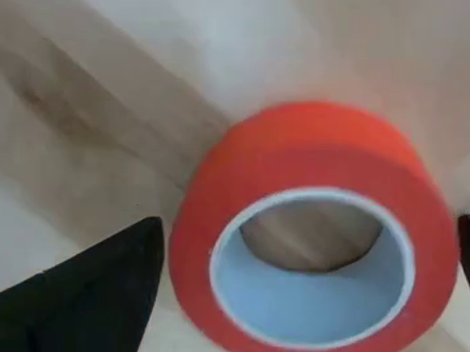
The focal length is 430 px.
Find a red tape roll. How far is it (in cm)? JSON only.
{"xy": [309, 237], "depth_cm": 11.9}
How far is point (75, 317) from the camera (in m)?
0.067
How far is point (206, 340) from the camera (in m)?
0.137
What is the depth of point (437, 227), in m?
0.091
